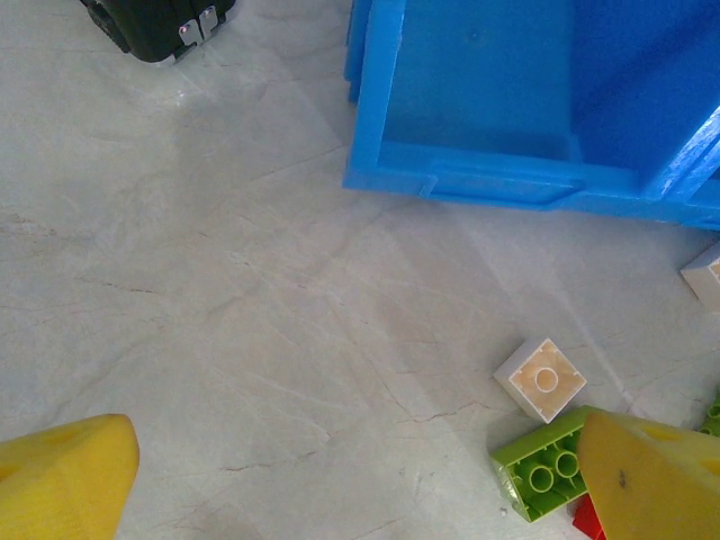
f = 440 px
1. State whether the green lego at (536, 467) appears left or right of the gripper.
Right.
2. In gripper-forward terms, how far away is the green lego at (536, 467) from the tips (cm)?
Around 8.8 centimetres.
